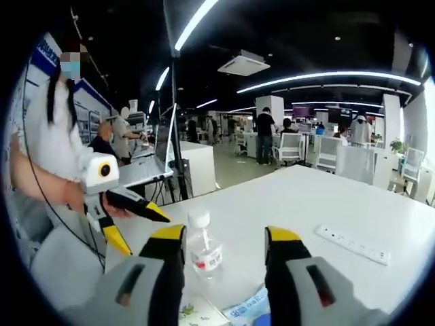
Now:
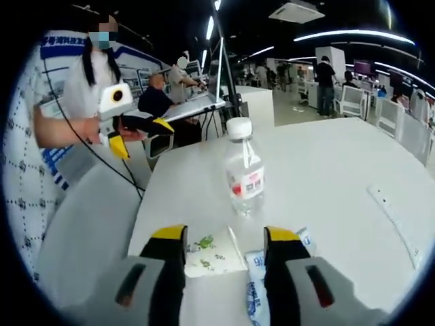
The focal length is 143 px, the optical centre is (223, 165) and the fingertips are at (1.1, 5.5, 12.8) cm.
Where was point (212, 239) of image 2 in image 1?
[193, 307]
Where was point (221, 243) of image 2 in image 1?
[202, 308]
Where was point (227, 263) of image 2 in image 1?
[212, 321]
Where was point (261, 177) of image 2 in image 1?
[220, 252]
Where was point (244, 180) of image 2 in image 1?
[207, 258]
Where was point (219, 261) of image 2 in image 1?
[205, 321]
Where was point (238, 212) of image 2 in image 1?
[202, 277]
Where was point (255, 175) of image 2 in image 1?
[216, 253]
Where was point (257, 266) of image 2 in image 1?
[235, 317]
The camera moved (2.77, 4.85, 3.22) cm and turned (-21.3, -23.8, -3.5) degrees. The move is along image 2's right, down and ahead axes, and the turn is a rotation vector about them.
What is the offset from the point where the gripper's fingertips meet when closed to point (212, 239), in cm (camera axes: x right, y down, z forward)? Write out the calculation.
In image 1: (193, 307)
Lens distortion: too large to triangulate
Estimated depth ≈ 16.7 cm
Right of the camera ≈ -1.4 cm
Down from the camera ≈ 9.7 cm
Offset = (right, down, depth) − fingertips = (-1.4, 9.7, 16.7) − (1.1, 5.5, 12.8) = (-2.5, 4.2, 3.9) cm
Would closing now pinch that exact spot? no
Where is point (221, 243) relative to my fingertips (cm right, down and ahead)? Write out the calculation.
In image 1: (202, 308)
Lens distortion: too large to triangulate
Estimated depth ≈ 15.9 cm
Right of the camera ≈ -0.3 cm
Down from the camera ≈ 9.8 cm
Offset = (right, down, depth) − fingertips = (-0.3, 9.8, 15.9) − (1.1, 5.5, 12.8) = (-1.4, 4.3, 3.1) cm
Would closing now pinch that exact spot? no
